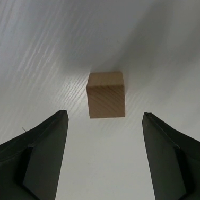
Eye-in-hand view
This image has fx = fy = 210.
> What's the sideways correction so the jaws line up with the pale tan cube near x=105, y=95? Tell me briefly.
Roughly 0.2 cm right for the pale tan cube near x=105, y=95.
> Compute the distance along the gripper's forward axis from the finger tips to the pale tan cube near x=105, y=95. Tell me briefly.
Approximately 2.2 cm.
